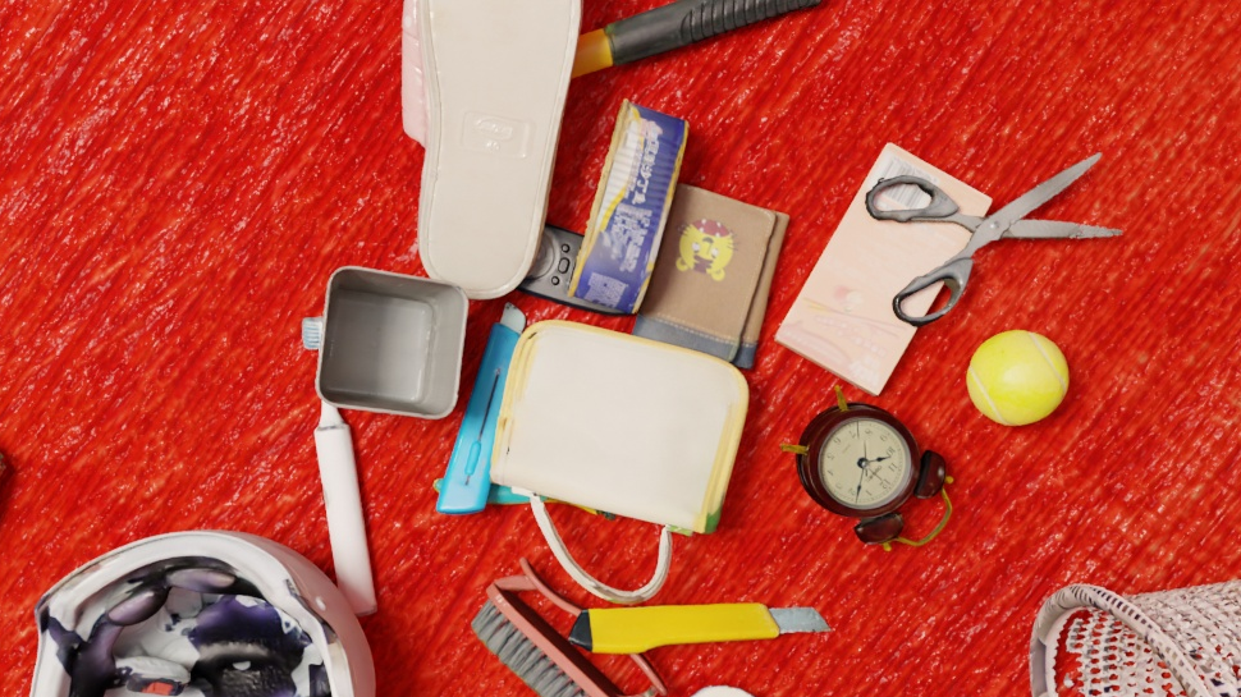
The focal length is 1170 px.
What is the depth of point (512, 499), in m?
0.834
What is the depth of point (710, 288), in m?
0.810
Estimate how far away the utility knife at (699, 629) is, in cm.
82.6
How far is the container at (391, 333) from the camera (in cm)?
80.1
